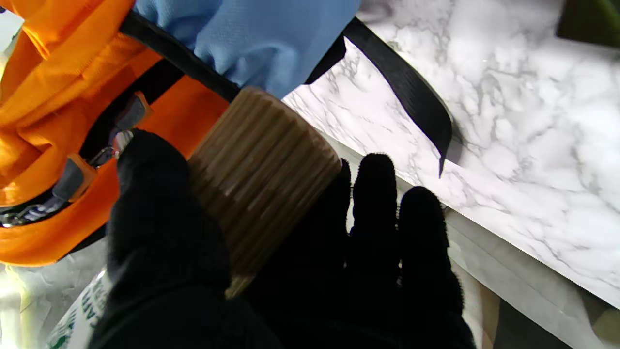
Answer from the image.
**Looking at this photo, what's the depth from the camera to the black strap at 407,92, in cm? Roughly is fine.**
I'd say 23 cm.

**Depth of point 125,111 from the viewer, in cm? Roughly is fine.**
Somewhere near 16 cm.

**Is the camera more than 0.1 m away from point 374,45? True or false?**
True

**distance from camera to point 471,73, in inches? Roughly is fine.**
Maybe 7 in.

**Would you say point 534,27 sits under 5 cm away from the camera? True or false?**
False

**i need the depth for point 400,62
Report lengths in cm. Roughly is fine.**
The depth is 22 cm.

